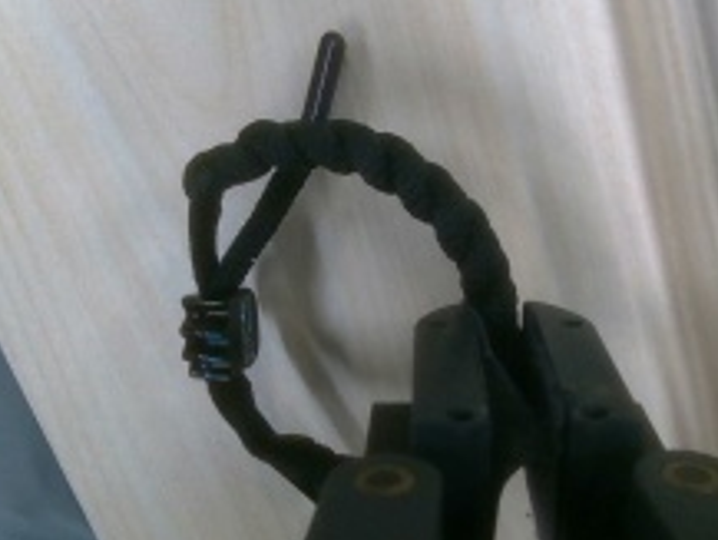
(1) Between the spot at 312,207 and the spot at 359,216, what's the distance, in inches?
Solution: 0.3
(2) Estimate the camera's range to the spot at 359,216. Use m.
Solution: 0.130
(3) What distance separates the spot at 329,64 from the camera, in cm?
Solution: 12.0
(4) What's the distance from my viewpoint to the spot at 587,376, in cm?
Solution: 7.8
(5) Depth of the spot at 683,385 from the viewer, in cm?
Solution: 12.4
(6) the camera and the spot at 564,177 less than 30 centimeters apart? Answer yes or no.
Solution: yes
